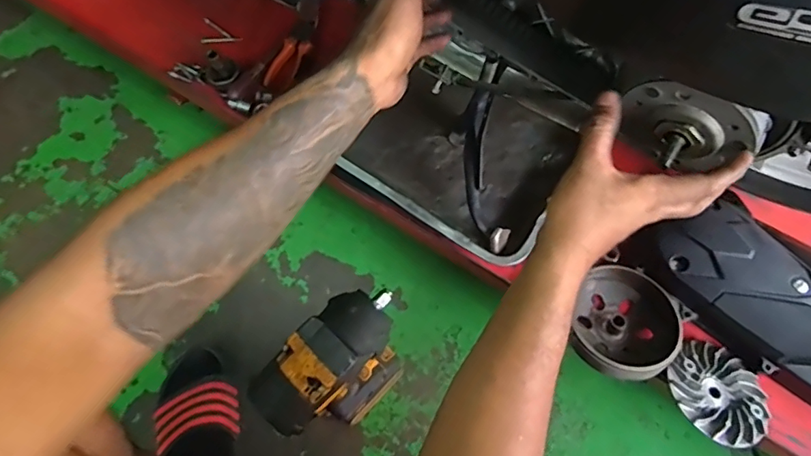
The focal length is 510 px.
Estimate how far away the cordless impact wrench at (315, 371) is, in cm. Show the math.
Opposite edges: (265, 420), (393, 293)
Actual size parallel to the image plane ≈ 22.5 cm
Apparent size = √((393 - 265)² + (420 - 293)²) = 180 px
Depth = focal length × actual size / apparent size = 510 × 22.5 / 180 = 63.8 cm
